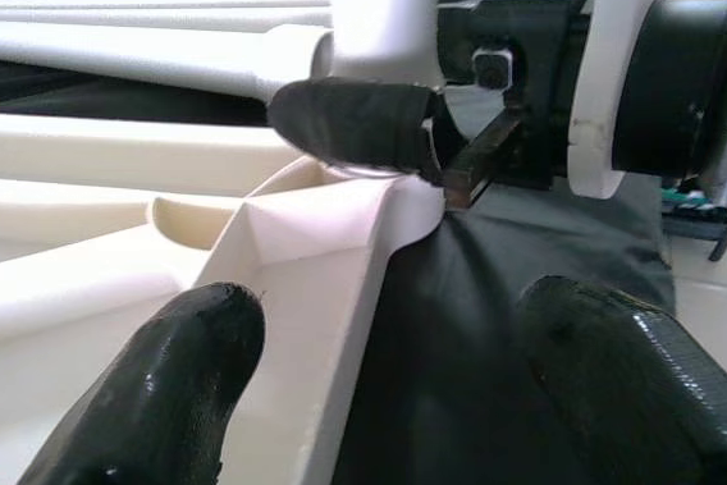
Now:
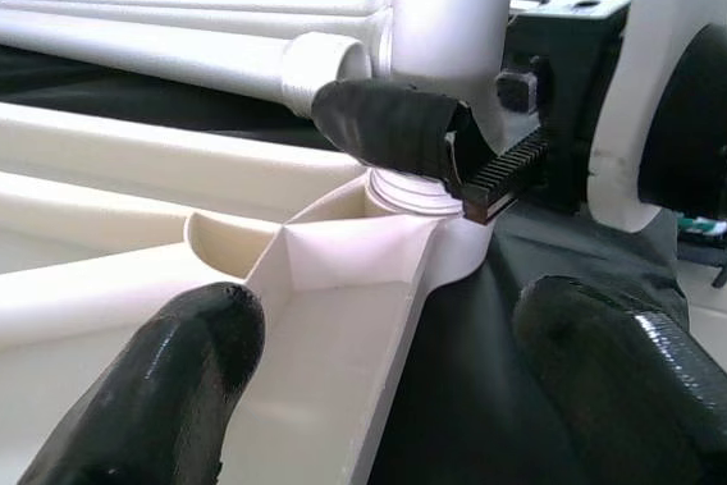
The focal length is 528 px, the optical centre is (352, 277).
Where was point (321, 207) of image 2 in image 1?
[280, 180]
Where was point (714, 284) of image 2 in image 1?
[710, 258]
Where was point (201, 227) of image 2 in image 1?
[164, 209]
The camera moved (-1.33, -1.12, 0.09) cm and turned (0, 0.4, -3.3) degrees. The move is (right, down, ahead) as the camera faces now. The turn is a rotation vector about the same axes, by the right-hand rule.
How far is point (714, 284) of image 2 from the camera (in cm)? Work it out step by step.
Same point in image 1: (710, 258)
Lens distortion: small
Corrected for the turn = (710, 258) rotated by (0, -0.4, 3.3) degrees = (705, 279)
Disparity in x = 705 - 714 = -9 px, too small to triangulate
Depth by eye ≈ 91.4 cm
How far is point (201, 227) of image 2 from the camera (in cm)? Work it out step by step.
Same point in image 1: (164, 209)
Lens distortion: small
Corrected for the turn = (164, 209) rotated by (0, -0.4, 3.3) degrees = (164, 198)
Disparity in x = 164 - 201 = -37 px
Pixels from centre = 164 - 352 = -188 px
Depth = (focal length · move right - pixels from centre · move ahead) / disparity = (528 · (-1.33) - (-188) · 0.09) / (-37) = (-702.24 - (-16.92)) / (-37) = -685.32 / (-37) = 18.5 cm
